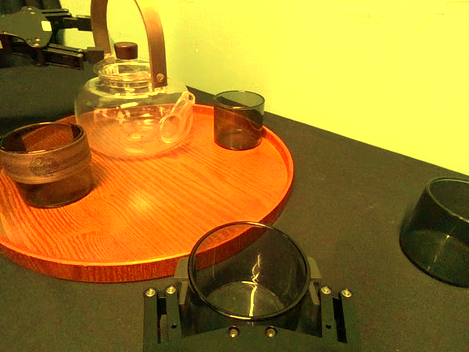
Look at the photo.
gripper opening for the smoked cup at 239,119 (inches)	2.5
